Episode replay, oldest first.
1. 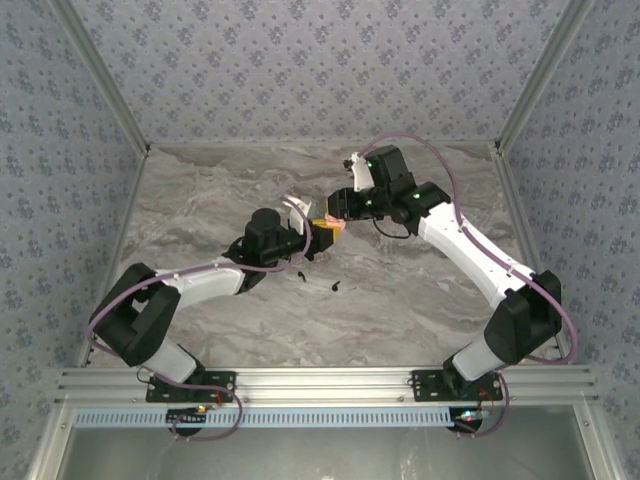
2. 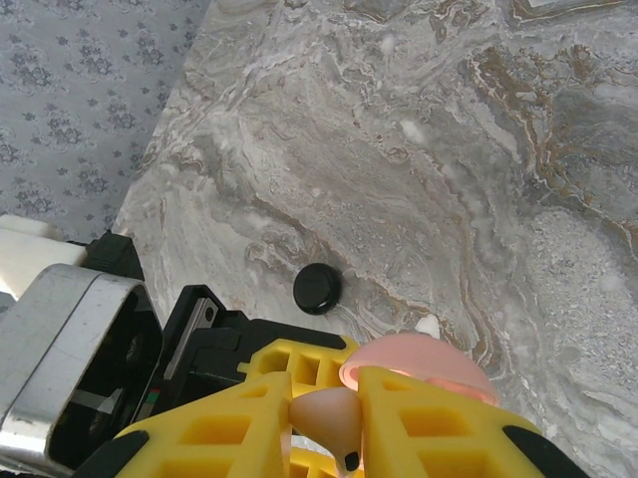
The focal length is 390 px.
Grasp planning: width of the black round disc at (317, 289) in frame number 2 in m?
0.046

